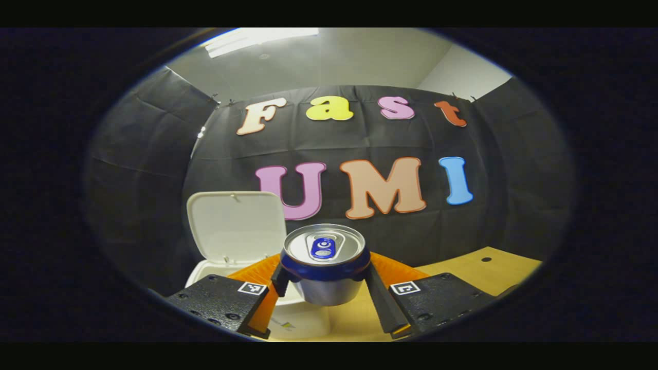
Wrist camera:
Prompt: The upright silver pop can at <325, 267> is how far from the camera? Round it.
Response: 9 cm

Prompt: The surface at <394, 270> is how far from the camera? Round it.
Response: 9 cm

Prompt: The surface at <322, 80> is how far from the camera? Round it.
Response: 148 cm

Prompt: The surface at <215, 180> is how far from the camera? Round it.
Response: 68 cm

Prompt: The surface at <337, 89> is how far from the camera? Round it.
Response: 76 cm

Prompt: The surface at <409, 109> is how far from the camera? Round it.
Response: 66 cm

